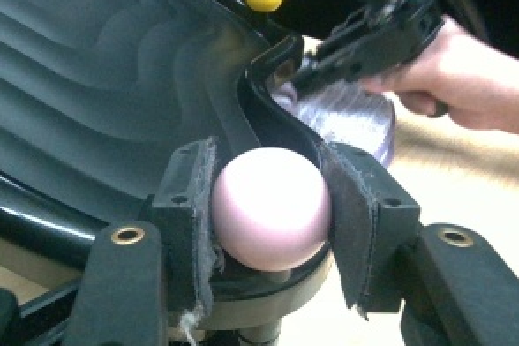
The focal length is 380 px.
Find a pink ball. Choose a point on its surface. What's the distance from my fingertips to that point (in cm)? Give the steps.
Where the fingertips would meet: pixel (265, 188), depth ≈ 11.4 cm
Pink ball: pixel (270, 193), depth ≈ 9.1 cm
Forward = object depth − fingertip depth = 9.1 − 11.4 = -2.3 cm
Right of the fingertips ≈ -0.1 cm
Down from the fingertips ≈ 0.0 cm
Straight-line distance = √(forward² + right² + down²) = √((-2.3)² + (-0.1)² + 0.0²) = 2.3 cm
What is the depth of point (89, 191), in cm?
13.1
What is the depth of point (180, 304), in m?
0.078
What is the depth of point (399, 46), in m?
0.278
